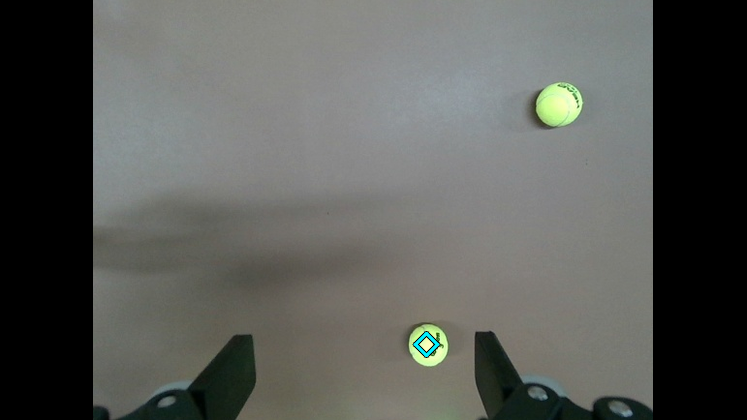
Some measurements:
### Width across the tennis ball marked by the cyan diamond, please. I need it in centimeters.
7.0

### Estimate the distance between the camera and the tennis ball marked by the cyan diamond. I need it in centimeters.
63.3

